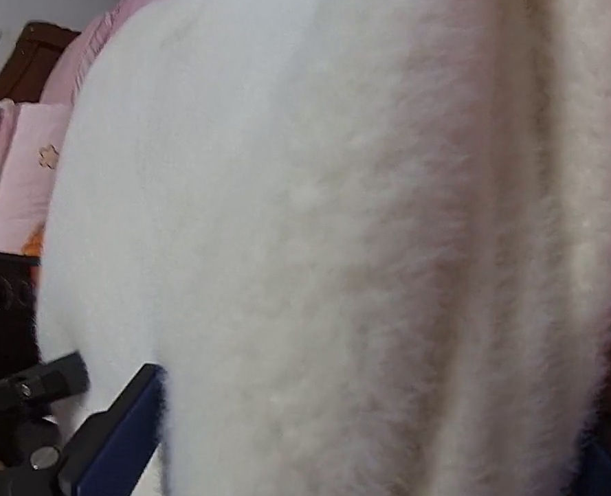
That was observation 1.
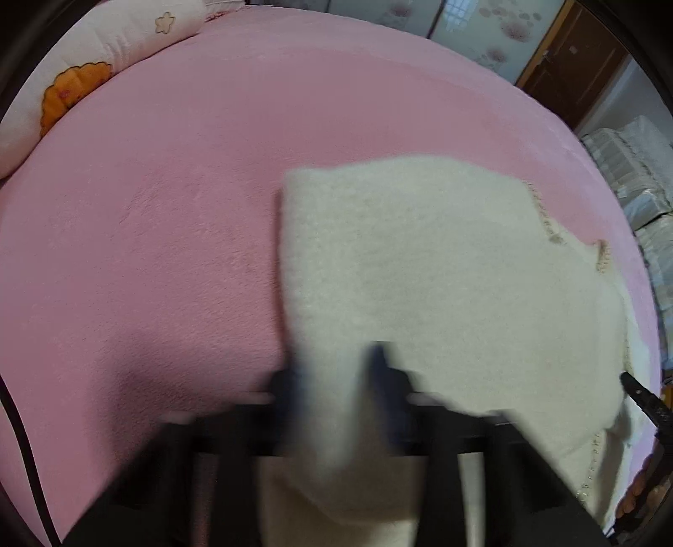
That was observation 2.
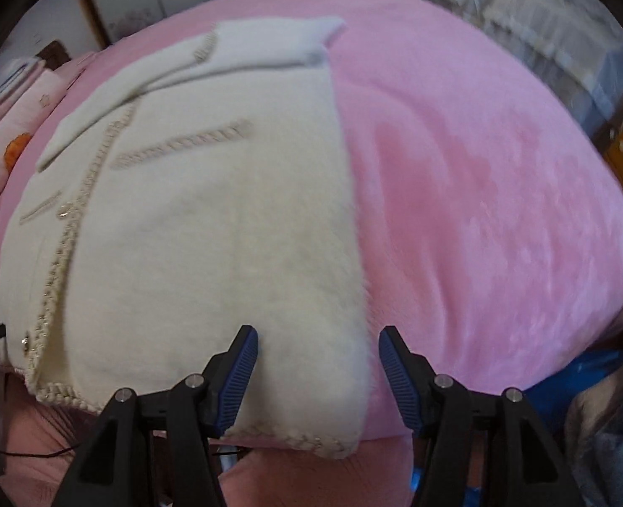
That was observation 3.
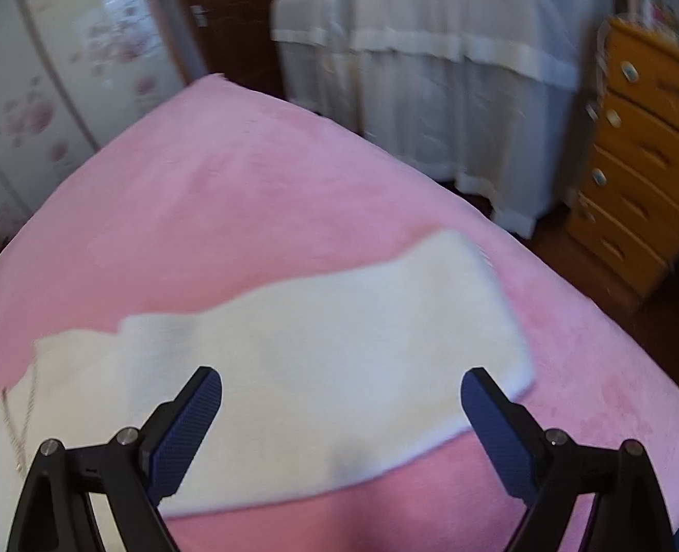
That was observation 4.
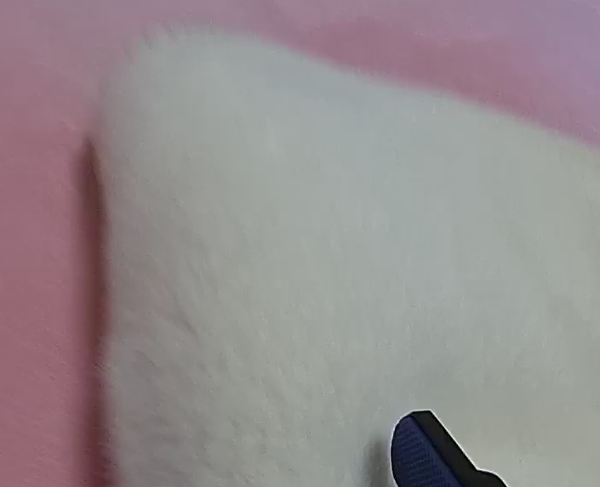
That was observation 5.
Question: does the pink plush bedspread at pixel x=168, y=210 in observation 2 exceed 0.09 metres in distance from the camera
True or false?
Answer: True

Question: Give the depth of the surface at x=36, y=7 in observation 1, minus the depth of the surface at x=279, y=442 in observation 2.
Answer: 1.47 metres

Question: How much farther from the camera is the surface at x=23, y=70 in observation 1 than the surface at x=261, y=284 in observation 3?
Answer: 1.27 metres

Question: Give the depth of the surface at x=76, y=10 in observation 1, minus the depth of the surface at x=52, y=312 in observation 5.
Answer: 1.49 metres

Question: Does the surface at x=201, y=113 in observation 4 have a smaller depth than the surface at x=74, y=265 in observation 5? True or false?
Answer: False

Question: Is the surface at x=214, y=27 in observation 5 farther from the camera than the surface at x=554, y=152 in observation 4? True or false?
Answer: False

